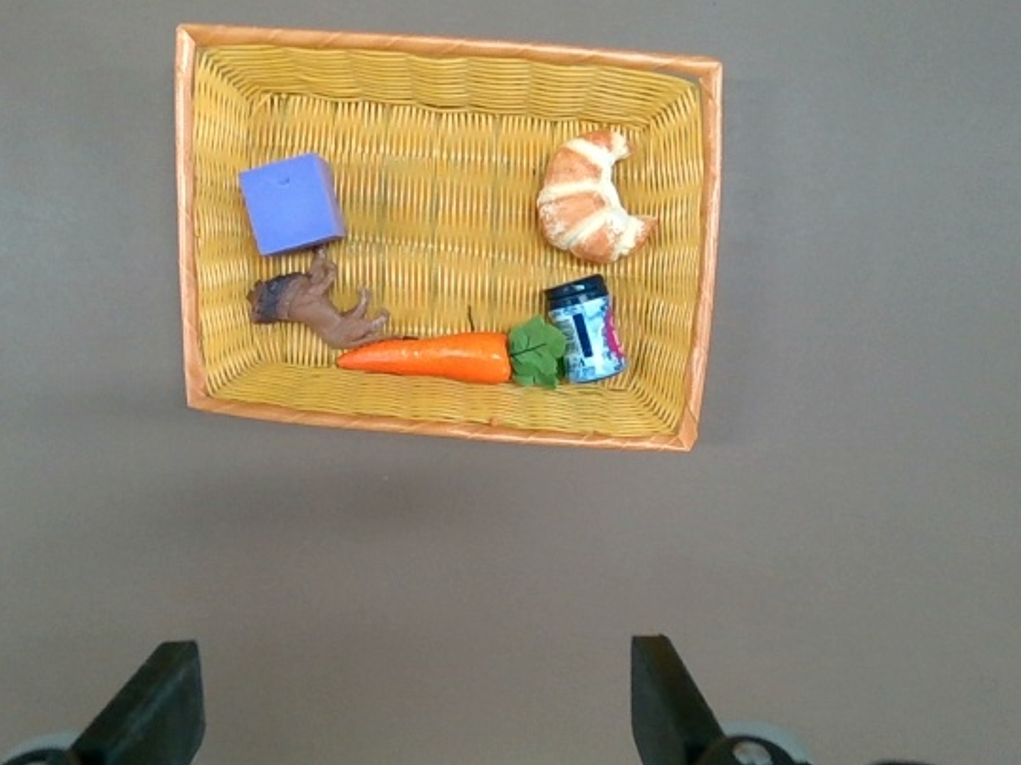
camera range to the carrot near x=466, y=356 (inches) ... 23.1
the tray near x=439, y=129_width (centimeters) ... 39.8
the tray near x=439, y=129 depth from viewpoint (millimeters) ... 592
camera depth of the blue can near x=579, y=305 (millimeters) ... 565
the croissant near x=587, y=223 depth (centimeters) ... 55.4
